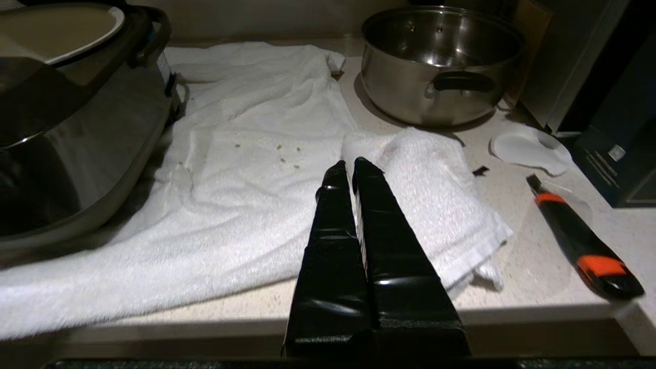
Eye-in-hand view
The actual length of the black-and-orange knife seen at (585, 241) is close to 173 mm.
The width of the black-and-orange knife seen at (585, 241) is 38 mm.
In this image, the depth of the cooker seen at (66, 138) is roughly 287 mm.
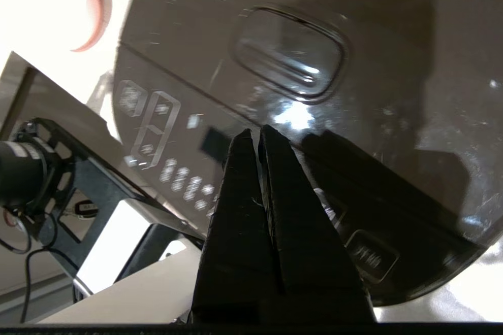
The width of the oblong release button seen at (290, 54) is 36 mm.
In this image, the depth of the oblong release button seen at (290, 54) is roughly 170 mm.
